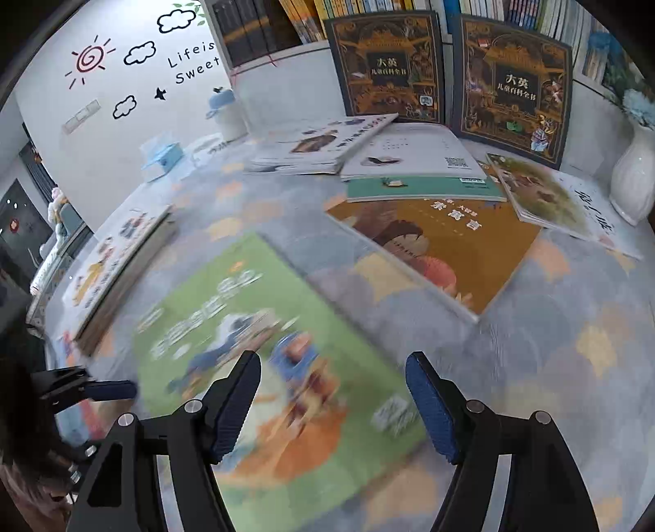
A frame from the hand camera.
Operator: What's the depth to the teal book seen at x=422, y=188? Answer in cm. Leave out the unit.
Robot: 22.7
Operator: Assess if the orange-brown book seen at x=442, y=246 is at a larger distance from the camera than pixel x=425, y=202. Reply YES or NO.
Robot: NO
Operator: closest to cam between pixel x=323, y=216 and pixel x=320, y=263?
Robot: pixel x=320, y=263
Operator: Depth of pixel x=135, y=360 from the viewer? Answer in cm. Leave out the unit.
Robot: 18.8
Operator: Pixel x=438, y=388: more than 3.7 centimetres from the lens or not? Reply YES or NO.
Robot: YES
